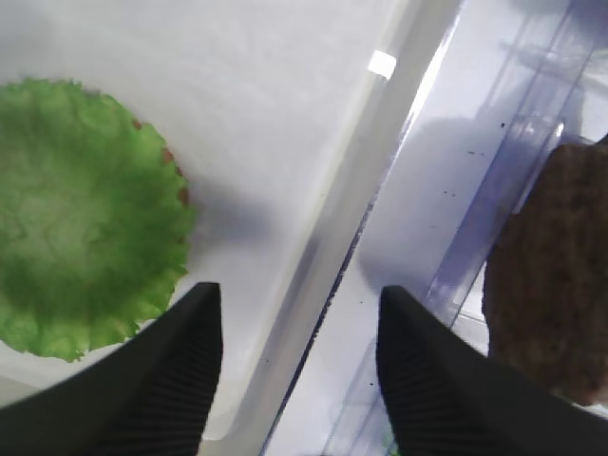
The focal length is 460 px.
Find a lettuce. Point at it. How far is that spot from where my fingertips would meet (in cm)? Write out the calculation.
Where the fingertips would meet: at (304, 308), depth ≈ 12.2 cm
Lettuce: at (96, 223), depth ≈ 18.9 cm
Forward = object depth − fingertip depth = 18.9 − 12.2 = 6.7 cm
Right of the fingertips ≈ -8.5 cm
Down from the fingertips ≈ -2.1 cm
Distance = √(forward² + right² + down²) = √(6.7² + (-8.5)² + (-2.1)²) = 11.0 cm
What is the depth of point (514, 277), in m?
0.164
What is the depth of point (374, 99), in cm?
19.7
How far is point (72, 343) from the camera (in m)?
0.196
